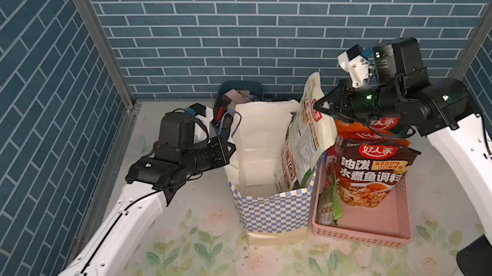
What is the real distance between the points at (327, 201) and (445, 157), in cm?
46.9
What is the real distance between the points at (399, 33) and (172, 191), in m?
0.87
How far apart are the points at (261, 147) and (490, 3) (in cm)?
79.7
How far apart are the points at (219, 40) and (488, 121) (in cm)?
88.8
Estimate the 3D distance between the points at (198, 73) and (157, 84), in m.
0.17
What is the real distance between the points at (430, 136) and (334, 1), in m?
0.64
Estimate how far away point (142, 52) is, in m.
1.11
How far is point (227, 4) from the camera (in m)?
0.98
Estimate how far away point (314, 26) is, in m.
1.02
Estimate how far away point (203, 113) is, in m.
0.73
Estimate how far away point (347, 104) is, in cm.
59.3
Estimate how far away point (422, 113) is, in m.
0.46
